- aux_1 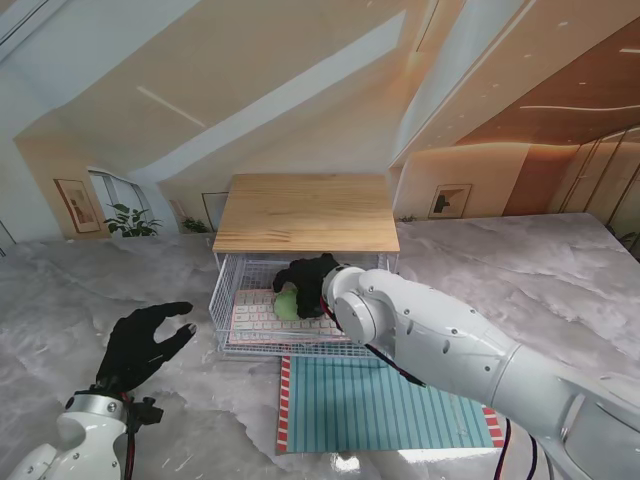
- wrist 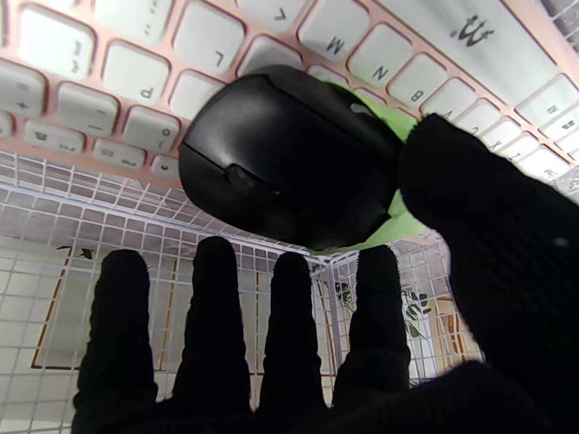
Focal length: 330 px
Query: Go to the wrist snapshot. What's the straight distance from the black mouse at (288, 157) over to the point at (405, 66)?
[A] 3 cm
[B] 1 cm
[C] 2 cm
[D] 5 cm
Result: [D] 5 cm
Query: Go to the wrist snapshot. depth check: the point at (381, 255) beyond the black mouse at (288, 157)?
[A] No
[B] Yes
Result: [B] Yes
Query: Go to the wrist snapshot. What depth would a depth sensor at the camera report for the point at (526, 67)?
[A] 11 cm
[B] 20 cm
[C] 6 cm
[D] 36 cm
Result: [A] 11 cm
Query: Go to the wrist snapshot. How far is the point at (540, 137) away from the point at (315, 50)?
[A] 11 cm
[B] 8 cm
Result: [A] 11 cm
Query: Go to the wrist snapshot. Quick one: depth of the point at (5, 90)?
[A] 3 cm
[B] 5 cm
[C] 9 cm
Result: [C] 9 cm
